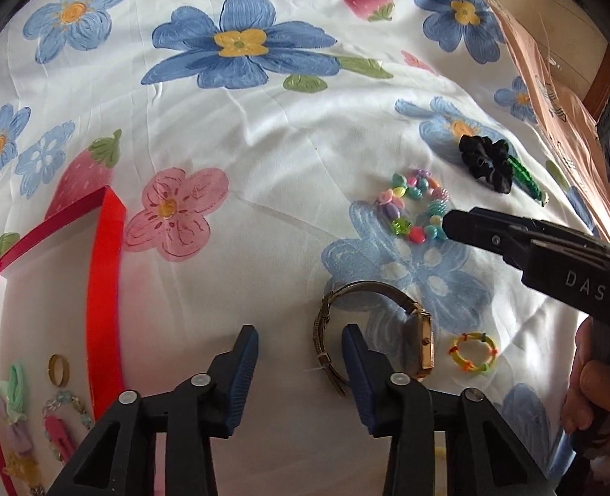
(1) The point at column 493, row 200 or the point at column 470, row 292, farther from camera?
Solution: point at column 493, row 200
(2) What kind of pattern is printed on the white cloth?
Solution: Flowers and strawberries
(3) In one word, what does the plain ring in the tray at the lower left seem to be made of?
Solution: Metal
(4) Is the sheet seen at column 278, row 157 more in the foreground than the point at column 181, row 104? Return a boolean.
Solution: True
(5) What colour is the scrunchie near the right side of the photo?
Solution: The scrunchie is black.
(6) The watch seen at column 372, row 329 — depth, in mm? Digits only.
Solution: 126
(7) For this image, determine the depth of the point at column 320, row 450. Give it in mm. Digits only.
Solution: 91
